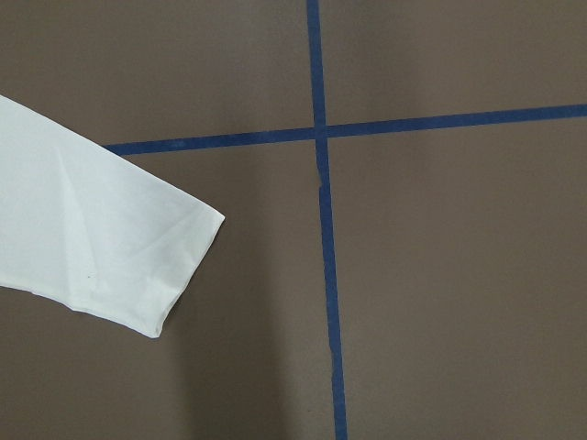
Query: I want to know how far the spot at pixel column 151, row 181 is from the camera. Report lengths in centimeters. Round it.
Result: 36
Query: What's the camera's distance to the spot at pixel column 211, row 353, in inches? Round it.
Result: 14
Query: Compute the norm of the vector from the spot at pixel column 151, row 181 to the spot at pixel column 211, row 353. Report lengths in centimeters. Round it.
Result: 16
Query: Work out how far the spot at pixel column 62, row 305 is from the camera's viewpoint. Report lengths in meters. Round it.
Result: 0.37
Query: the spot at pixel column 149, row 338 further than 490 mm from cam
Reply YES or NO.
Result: NO
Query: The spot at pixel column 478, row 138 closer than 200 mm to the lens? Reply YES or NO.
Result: NO
